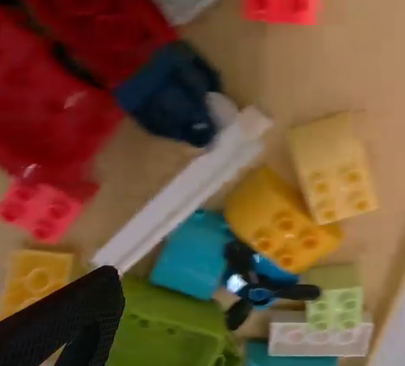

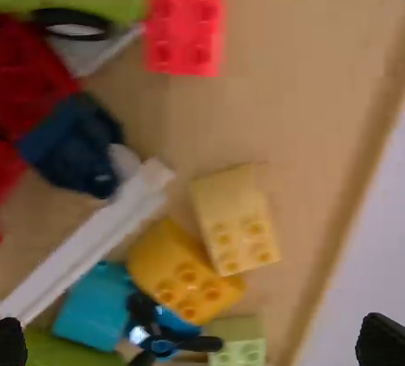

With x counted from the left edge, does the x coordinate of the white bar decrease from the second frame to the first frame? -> No
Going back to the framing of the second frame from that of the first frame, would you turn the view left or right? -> Right
